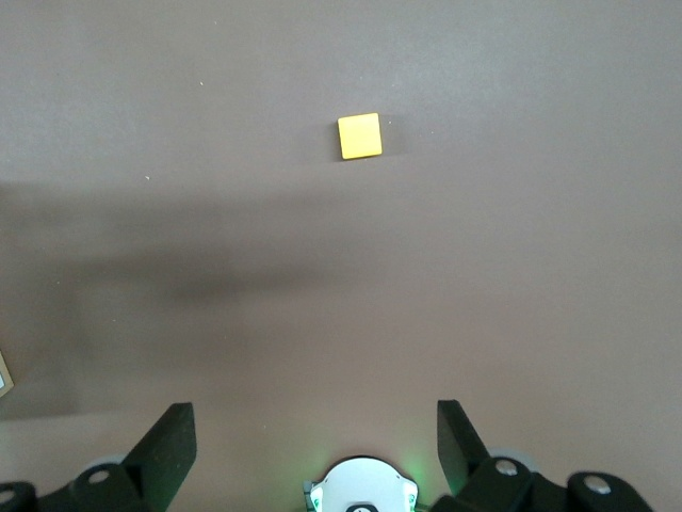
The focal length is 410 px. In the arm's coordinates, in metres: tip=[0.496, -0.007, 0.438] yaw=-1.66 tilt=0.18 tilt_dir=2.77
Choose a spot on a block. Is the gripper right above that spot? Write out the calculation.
Block: at (360, 136)
Where the gripper would land: (348, 211)
Error right in the picture ~ 0.018 m
Error up in the picture ~ 0.104 m
Picture right, in the arm's axes = (cos(yaw), sin(yaw)) = (cos(-1.66), sin(-1.66)) = (-0.089, -0.996)
Picture up, in the arm's axes = (-sin(yaw), cos(yaw)) = (0.996, -0.089)
Move = error right * picture right + error up * picture up = 0.018 * (-0.089, -0.996) + 0.104 * (0.996, -0.089) = (0.102, -0.027) m
New position = tip + move = (0.496, -0.007) + (0.102, -0.027) = (0.598, -0.034) m
Length of the move = sqrt(0.102**2 + (-0.027)**2) = 0.106 m
Lined up (within 0.02 m)? 0.106 >= 0.02, so no
